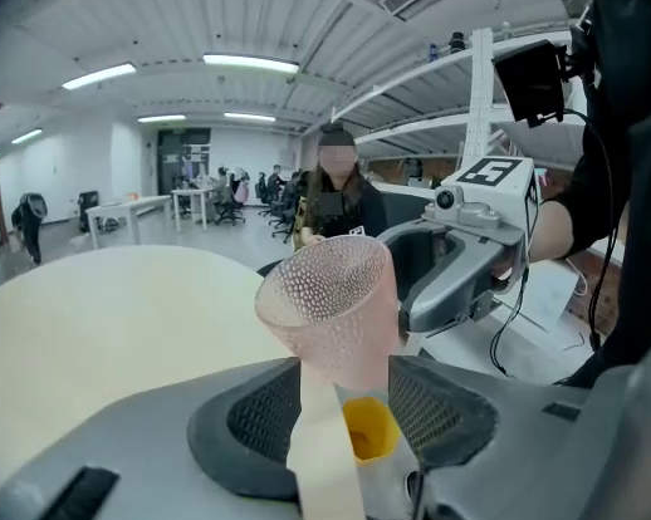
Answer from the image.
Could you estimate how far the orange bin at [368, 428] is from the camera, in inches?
24.8
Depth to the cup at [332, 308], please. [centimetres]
15.8
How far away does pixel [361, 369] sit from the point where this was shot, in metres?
0.105
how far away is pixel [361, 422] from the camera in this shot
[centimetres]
64.1
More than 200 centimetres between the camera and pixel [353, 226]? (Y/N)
N.
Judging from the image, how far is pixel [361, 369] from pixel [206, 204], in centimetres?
440.7
